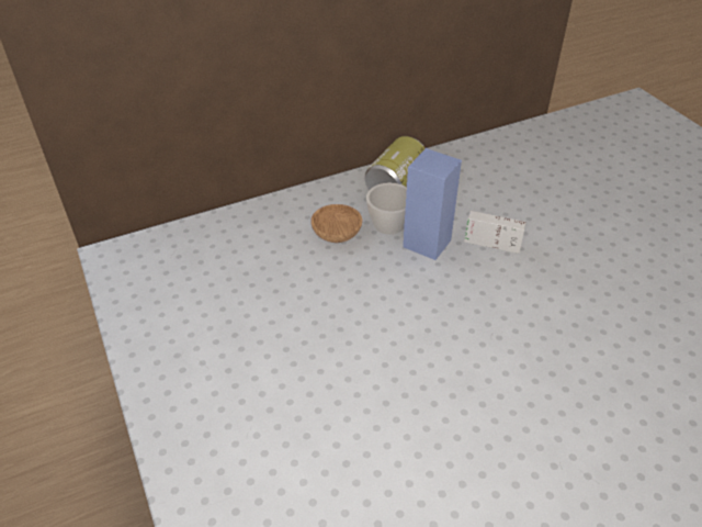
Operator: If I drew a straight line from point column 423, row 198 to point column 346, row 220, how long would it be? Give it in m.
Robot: 0.176
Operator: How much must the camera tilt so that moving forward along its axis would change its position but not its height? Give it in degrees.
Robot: 44
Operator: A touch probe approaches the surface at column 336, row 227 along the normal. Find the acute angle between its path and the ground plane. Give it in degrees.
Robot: 90
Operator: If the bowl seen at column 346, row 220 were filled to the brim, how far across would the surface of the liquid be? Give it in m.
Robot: 0.075
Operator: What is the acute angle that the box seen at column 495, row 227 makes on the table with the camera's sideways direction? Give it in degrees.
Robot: 18
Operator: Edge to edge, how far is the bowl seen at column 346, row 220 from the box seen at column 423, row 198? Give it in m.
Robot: 0.072
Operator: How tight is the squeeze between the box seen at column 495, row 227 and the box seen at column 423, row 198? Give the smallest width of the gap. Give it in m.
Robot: 0.021
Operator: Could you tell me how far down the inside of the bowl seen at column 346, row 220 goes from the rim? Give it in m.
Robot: 0.023
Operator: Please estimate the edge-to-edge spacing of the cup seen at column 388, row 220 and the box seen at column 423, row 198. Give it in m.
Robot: 0.008
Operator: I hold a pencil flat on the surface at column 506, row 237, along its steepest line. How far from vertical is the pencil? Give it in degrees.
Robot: 0
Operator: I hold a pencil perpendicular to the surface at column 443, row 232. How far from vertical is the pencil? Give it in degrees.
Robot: 90
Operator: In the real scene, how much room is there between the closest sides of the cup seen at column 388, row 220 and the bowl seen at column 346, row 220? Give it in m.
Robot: 0.013
